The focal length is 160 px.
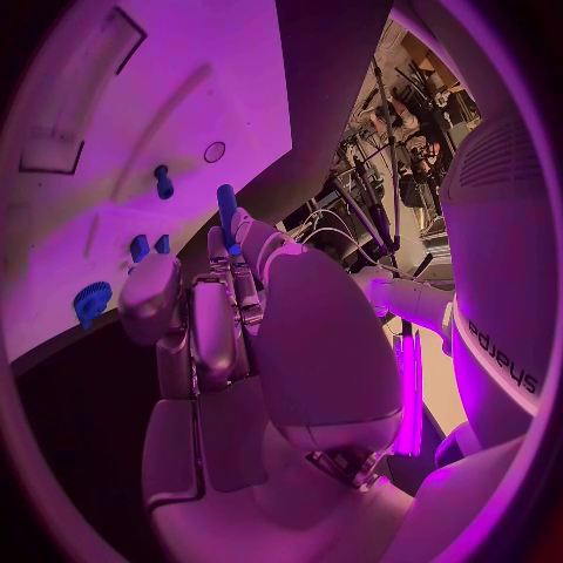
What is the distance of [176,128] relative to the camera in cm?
7.7

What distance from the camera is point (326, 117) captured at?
0.177m

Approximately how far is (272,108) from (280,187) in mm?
202

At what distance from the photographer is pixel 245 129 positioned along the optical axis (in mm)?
127

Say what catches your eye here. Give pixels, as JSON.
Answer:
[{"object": "board", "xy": [176, 107]}]

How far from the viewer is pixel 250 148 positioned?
0.512 ft

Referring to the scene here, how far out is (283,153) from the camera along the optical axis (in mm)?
207

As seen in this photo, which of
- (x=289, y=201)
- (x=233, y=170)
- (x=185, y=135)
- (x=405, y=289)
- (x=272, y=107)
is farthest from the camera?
(x=289, y=201)

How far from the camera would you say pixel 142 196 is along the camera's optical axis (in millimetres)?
100

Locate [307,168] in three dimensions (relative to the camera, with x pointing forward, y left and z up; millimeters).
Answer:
(313, -68, 201)

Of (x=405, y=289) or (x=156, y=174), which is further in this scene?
(x=405, y=289)

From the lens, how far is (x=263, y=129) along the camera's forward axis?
14.1 centimetres

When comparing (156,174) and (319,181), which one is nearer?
(156,174)

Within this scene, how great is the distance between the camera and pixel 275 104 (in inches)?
4.62

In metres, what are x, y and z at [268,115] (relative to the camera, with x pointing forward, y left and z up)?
(0.126, 0.009, 0.134)

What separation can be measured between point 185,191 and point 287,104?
0.428 feet

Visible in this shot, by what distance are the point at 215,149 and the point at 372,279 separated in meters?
0.442

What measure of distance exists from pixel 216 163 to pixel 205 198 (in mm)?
53
